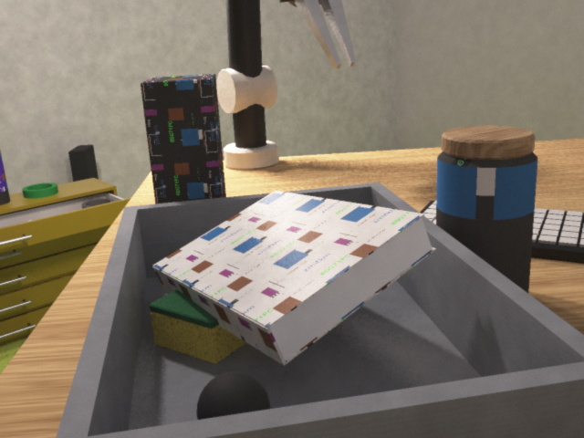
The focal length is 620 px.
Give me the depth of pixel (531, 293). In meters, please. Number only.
0.543
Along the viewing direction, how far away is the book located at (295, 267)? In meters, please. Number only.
0.417
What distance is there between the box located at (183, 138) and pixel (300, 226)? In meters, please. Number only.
0.212
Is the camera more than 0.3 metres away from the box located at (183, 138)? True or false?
True
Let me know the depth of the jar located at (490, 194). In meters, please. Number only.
0.470
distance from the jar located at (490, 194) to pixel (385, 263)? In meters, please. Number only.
0.120
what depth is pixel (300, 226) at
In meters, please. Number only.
0.479
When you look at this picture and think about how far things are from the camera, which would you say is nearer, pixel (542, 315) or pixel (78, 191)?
pixel (542, 315)
